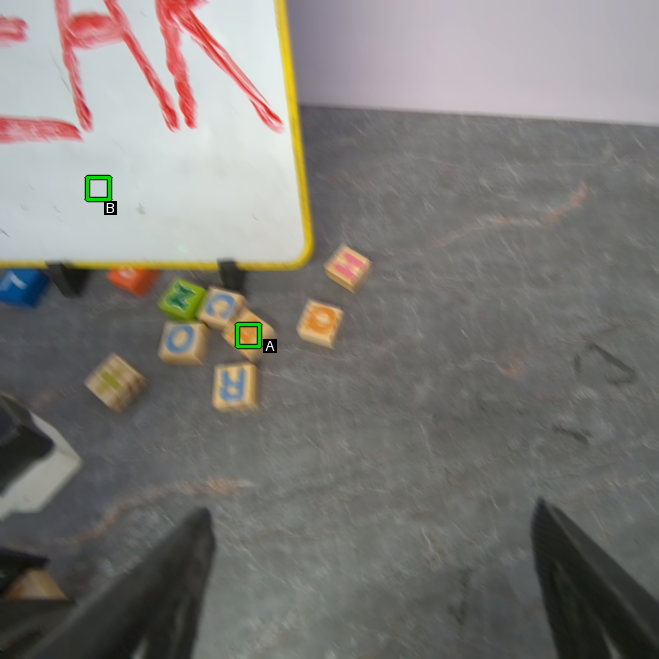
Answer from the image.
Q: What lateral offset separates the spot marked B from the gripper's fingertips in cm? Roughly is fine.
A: The lateral offset of the spot marked B from the gripper fingertips is 22 cm left.
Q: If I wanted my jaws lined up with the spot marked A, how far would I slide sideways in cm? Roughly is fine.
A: Taken left-right from the claw, the spot marked A is located 10 cm left.
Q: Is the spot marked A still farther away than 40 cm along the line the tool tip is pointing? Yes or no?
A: No
